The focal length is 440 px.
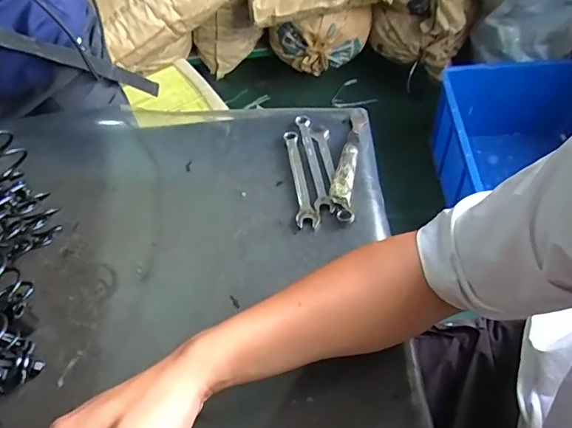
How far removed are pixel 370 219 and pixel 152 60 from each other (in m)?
1.304

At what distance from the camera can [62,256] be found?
52.9 cm

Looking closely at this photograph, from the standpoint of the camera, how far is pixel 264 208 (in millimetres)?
539

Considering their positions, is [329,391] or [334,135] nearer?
[329,391]

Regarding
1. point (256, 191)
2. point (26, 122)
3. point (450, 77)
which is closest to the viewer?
point (256, 191)

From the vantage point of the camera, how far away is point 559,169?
0.312 m

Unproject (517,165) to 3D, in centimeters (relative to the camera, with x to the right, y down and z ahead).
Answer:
(74.6, -15.6, 142.9)

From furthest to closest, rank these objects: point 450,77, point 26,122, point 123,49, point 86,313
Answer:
point 123,49 → point 450,77 → point 26,122 → point 86,313

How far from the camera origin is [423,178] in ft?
5.408

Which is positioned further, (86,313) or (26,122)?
(26,122)

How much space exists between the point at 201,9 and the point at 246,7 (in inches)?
6.11

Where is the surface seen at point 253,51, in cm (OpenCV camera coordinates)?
(-12.1, -59.7, 162.6)

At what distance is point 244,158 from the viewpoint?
0.590 meters

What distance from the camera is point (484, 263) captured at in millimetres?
342

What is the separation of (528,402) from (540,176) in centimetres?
30.5

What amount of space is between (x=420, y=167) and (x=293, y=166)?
1186 millimetres

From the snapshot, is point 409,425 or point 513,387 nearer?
point 409,425

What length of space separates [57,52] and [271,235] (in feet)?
1.410

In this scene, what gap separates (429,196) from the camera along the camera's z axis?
1.659 meters

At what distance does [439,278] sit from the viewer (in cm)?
38.0

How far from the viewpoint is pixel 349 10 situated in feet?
4.684

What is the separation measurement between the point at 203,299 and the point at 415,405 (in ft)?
0.761

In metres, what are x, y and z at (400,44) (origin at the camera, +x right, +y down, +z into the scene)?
(0.381, -0.565, 1.479)
